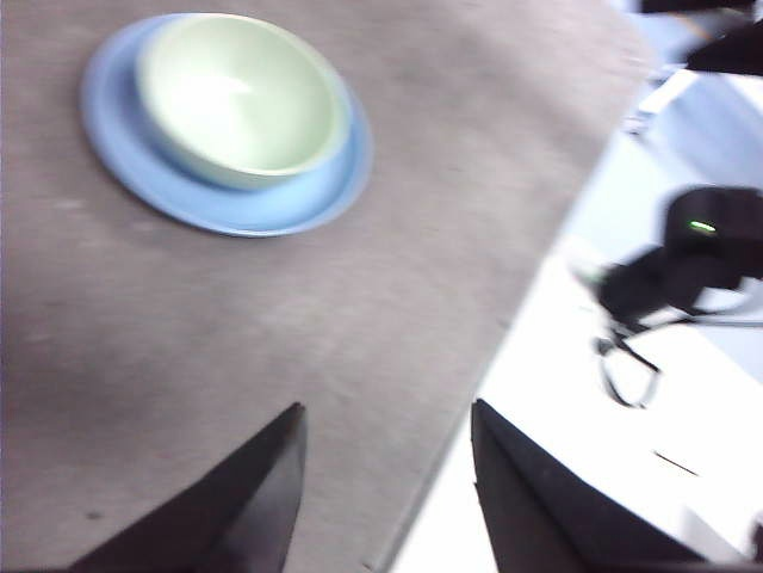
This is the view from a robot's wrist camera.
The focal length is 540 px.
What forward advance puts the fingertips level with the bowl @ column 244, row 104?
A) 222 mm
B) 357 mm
B
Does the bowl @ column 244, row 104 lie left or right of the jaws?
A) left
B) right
A
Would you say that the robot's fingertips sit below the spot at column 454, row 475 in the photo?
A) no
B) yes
A
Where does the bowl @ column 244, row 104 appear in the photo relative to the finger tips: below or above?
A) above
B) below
A
